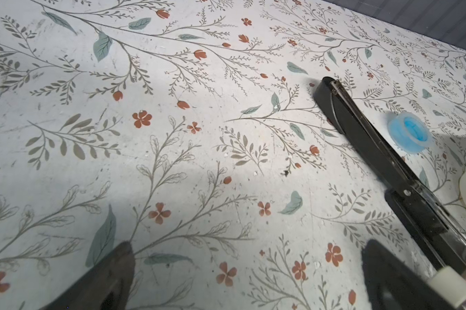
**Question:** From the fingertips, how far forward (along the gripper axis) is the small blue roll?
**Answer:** 7.5 in

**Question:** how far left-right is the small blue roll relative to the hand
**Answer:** 8.1 in right

